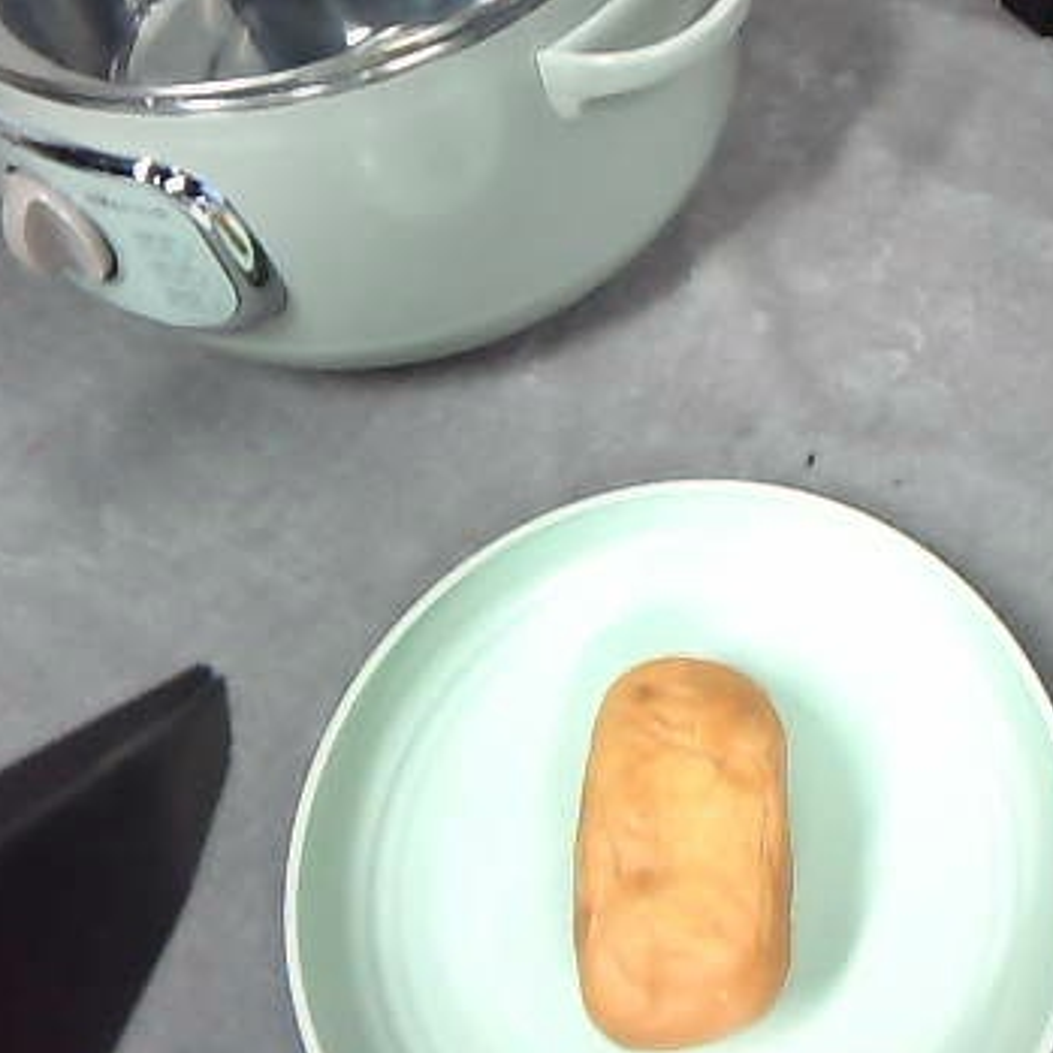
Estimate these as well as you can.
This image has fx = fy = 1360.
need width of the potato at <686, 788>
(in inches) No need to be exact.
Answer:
roughly 2 in
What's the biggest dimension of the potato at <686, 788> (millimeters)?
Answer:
roughly 88 mm
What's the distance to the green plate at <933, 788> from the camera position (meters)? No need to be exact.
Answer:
roughly 0.36 m
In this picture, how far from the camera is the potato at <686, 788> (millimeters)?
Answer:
roughly 319 mm
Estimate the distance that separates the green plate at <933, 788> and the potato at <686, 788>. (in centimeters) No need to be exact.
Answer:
roughly 8 cm
